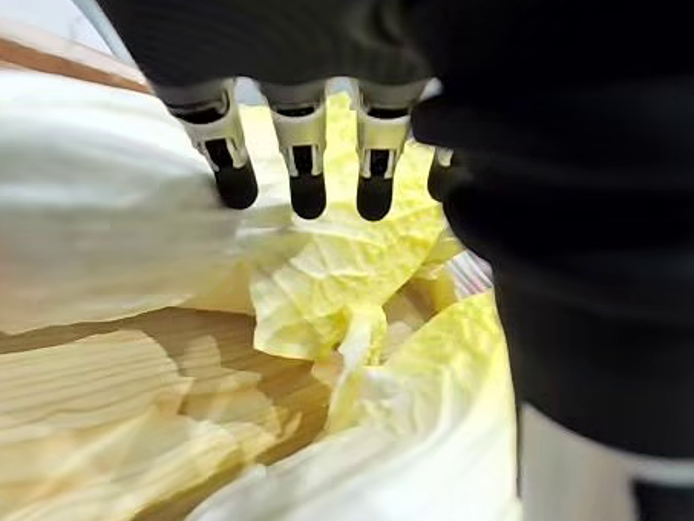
In this image, the depth of point (155, 39) is roughly 66 mm.
In camera coordinates, point (383, 434) has a depth of 150 mm.
Point (112, 189) and point (365, 419) sit about 104 mm from each other.
Of point (673, 178) and point (112, 189), the camera is farther from point (112, 189).
The distance of point (383, 434) from point (155, 39) is about 128 mm.
Relative to the camera, point (66, 209) sits at a depth of 105 mm.
